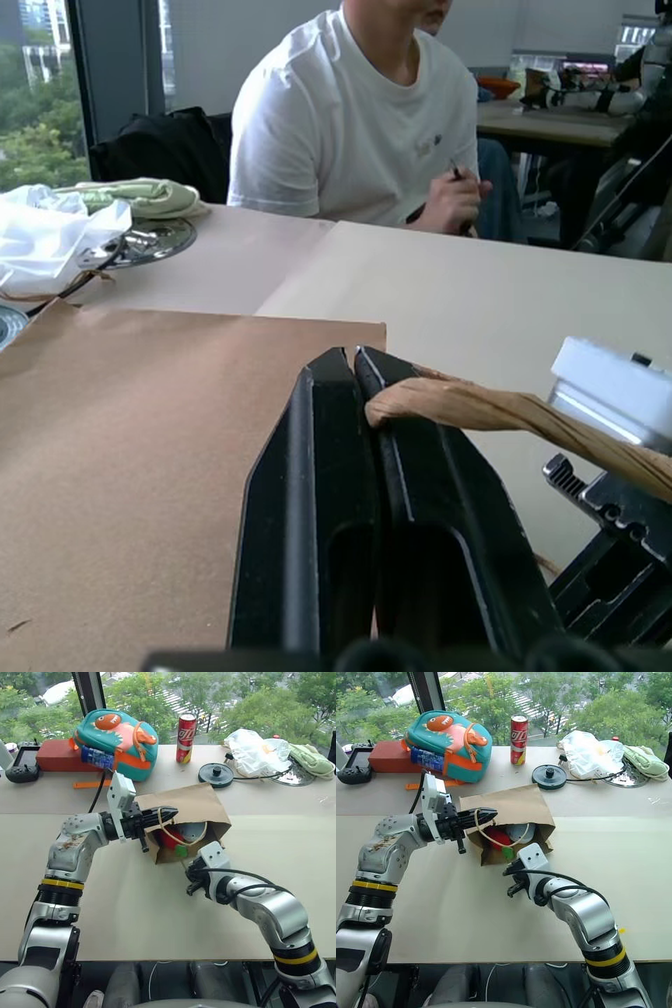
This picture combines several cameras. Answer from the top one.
Now determine: the white shirt located at (352, 112) or the spot at pixel (94, 296), which is farther from the camera?
Answer: My answer is the white shirt located at (352, 112).
Now determine: the spot at pixel (466, 155) or the spot at pixel (61, 246), which is farther from the camera?
Answer: My answer is the spot at pixel (466, 155).
Now determine: the spot at pixel (106, 96) or the spot at pixel (126, 528), which is farther from the camera?
Answer: My answer is the spot at pixel (106, 96).
Now determine: the spot at pixel (627, 420) or the spot at pixel (356, 92), which is farther from the camera?
Answer: My answer is the spot at pixel (356, 92).
Calculate the distance from the spot at pixel (106, 96) to the white shirt located at (352, 112).
Answer: They're about 45.3 cm apart.
Please estimate how far the spot at pixel (356, 92) lies from the spot at pixel (627, 420).
Answer: Somewhere around 76.9 cm.
